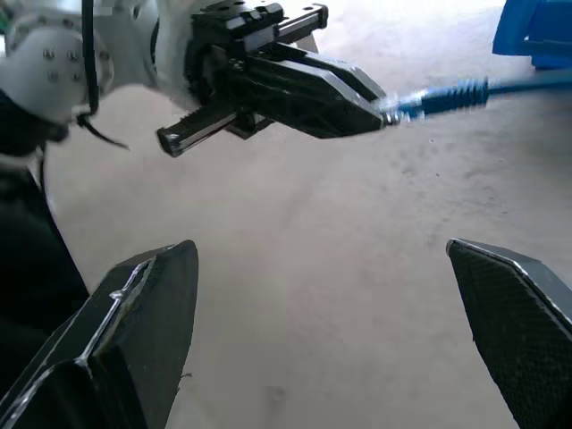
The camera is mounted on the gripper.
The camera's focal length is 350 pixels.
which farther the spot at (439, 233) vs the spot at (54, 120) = the spot at (54, 120)
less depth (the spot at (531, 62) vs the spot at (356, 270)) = the spot at (356, 270)
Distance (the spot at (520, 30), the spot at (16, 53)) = 27.6 cm
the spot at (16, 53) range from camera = 18.5 cm
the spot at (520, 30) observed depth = 19.4 cm
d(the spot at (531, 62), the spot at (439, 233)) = 13.4 cm
